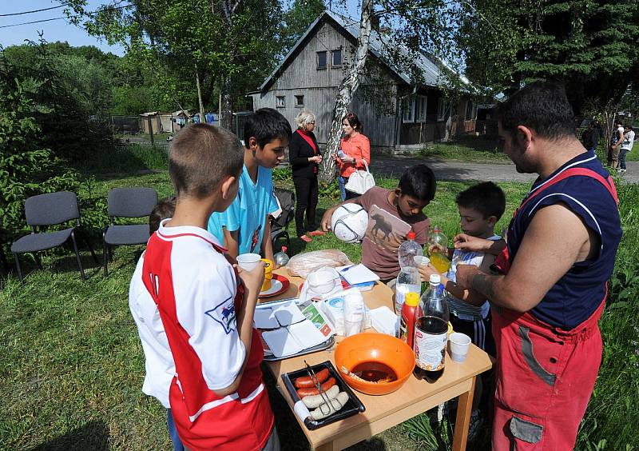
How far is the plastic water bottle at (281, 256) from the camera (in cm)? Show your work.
Edges: (282, 246), (282, 266)
True span ~ 17.0 cm
Span in pixels = 266 - 246 = 20 px
Focal length ~ 360 px
Distance from the camera = focal length * true span / span in pixels = 360 * 17.0 / 20 = 306.0 cm
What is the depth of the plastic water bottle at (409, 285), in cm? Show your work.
Edges: (400, 269), (400, 313)
True span ~ 25.9 cm
Span in pixels = 313 - 269 = 44 px
Distance from the camera = focal length * true span / span in pixels = 360 * 25.9 / 44 = 211.9 cm
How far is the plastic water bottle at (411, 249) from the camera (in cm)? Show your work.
Edges: (410, 231), (410, 266)
True span ~ 25.5 cm
Span in pixels = 266 - 231 = 35 px
Distance from the camera = focal length * true span / span in pixels = 360 * 25.5 / 35 = 262.3 cm
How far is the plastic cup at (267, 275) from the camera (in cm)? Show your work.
Edges: (267, 259), (266, 291)
True span ~ 22.0 cm
Span in pixels = sqrt((267 - 266)**2 + (291 - 259)**2) = 32 px
Distance from the camera = focal length * true span / span in pixels = 360 * 22.0 / 32 = 247.5 cm
